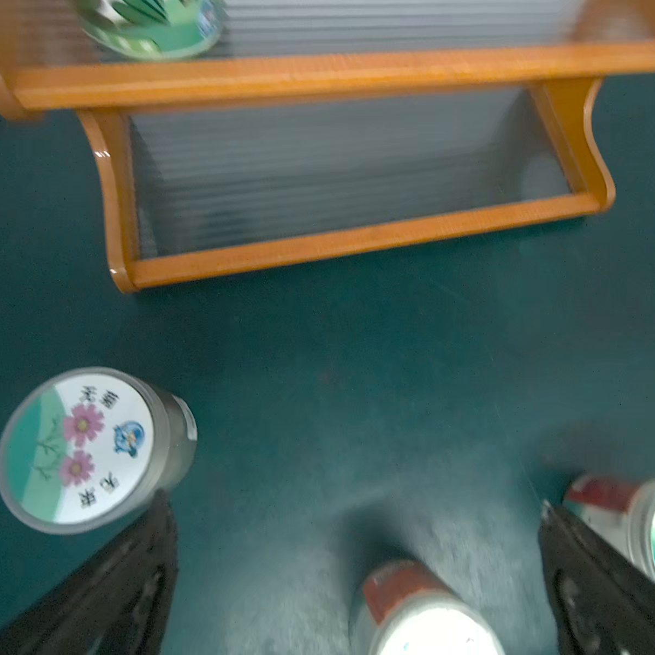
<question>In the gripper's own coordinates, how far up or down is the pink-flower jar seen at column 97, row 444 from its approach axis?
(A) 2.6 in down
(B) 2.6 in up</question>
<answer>(A)</answer>
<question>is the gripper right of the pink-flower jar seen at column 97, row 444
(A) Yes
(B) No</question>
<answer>(A)</answer>
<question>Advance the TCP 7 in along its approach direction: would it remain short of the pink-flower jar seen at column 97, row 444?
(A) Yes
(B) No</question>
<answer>(B)</answer>
